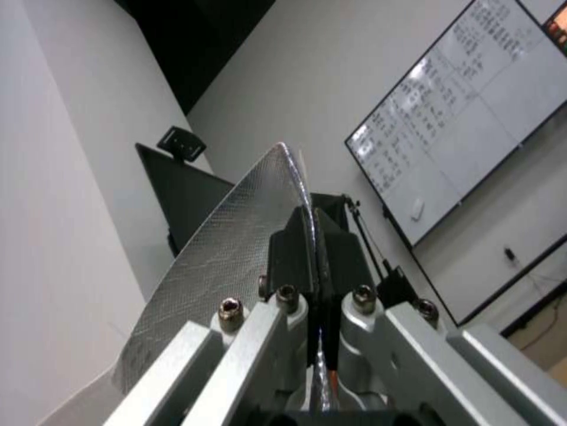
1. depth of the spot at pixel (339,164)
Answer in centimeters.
276.5 cm.
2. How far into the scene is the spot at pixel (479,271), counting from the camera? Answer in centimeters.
Around 250.0 cm.
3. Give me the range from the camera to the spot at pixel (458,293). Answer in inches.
Roughly 100.3 in.
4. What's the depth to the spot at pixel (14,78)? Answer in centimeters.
About 115.0 cm from the camera.
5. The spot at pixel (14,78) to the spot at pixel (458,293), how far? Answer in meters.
I get 3.107 m.
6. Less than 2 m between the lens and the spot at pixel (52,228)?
Yes.
